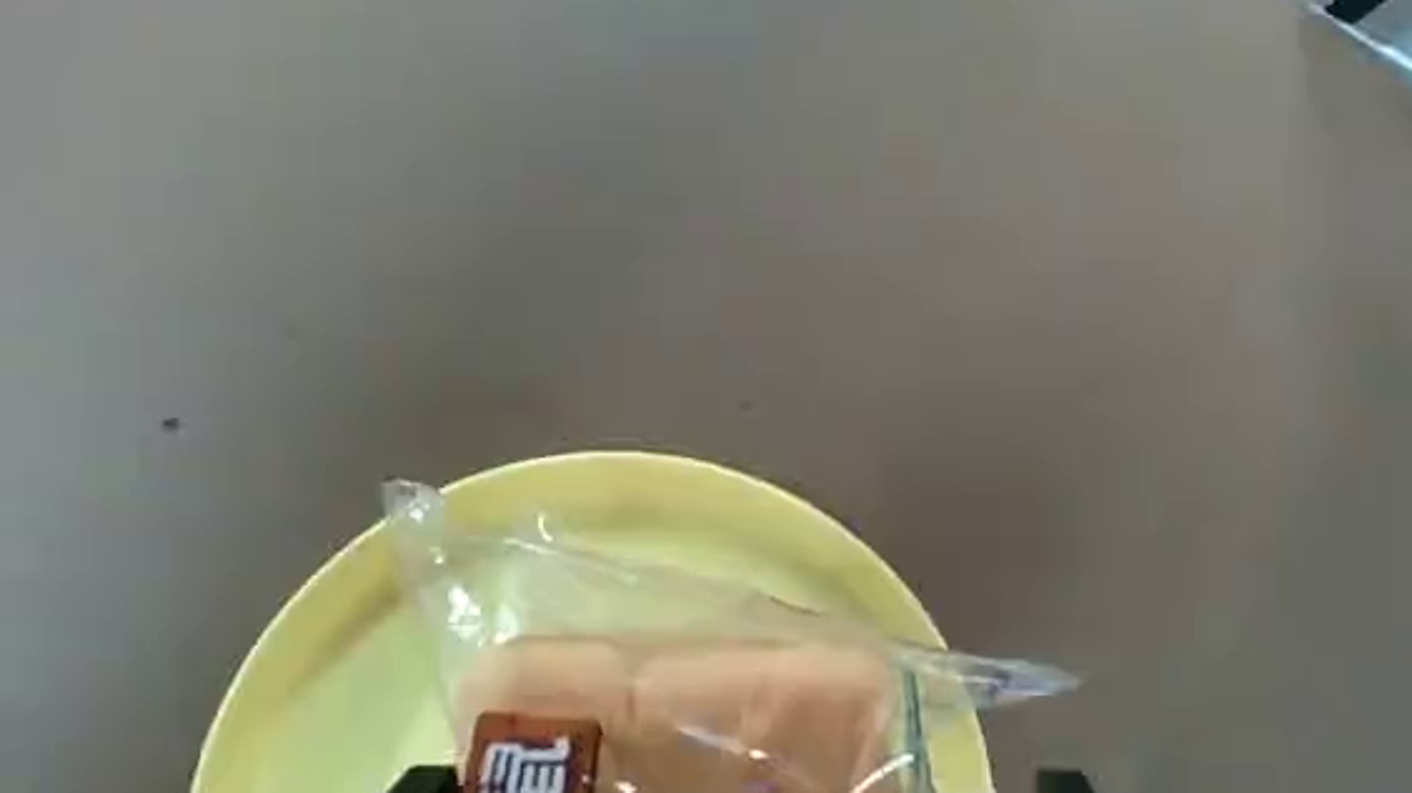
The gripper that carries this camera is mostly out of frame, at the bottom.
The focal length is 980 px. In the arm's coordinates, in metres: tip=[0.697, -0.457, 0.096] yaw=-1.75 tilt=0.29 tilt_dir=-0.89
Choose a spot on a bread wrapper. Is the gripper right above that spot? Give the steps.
Bread wrapper: pixel (692, 684)
Going straight down, the gripper lands at: (754, 783)
Offset right in the picture: about -0.010 m
Offset up in the picture: about 0.017 m
Picture right, in the arm's axes = (cos(yaw), sin(yaw)) = (cos(-1.75), sin(-1.75)) = (-0.178, -0.984)
Picture up, in the arm's axes = (-sin(yaw), cos(yaw)) = (0.984, -0.178)
Move = offset right * picture right + offset up * picture up = -0.010 * (-0.178, -0.984) + 0.017 * (0.984, -0.178) = (0.019, 0.007) m
New position = tip + move = (0.697, -0.457) + (0.019, 0.007) = (0.716, -0.450) m
Distance to move = sqrt(0.019^2 + 0.007^2) = 0.02025 m
Lined up (within 0.02 m)? 0.02025 >= 0.02, so no
